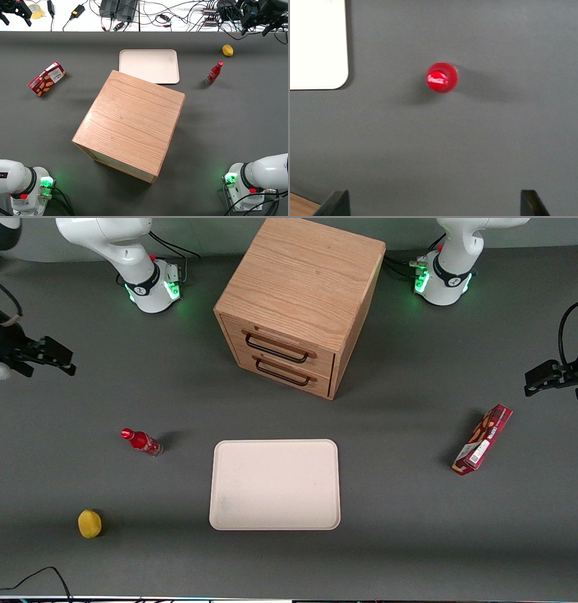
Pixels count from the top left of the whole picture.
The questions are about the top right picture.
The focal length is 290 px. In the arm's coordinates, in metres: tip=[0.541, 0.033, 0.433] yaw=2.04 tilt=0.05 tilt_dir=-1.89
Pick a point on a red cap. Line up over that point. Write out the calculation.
Red cap: at (441, 77)
Where the gripper would land: (454, 102)
Offset right in the picture ≈ -0.019 m
Offset up in the picture ≈ 0.053 m
Picture right, in the arm's axes = (cos(yaw), sin(yaw)) = (cos(2.04), sin(2.04)) = (-0.452, 0.892)
Picture up, in the arm's axes = (-sin(yaw), cos(yaw)) = (-0.892, -0.452)
Move = offset right × picture right + offset up × picture up = -0.019 × (-0.452, 0.892) + 0.053 × (-0.892, -0.452) = (-0.039, -0.041) m
Target = tip + move = (0.541, 0.033) + (-0.039, -0.041) = (0.502, -0.008) m
Length of the move = √((-0.039)² + (-0.041)²) = 0.057 m
Lined up to begin with (within 0.02 m)? 0.057 ≥ 0.02, so no
